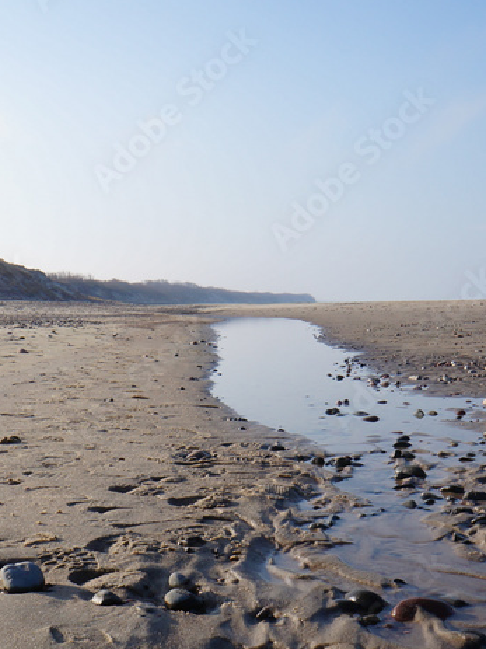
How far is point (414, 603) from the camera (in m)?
3.561
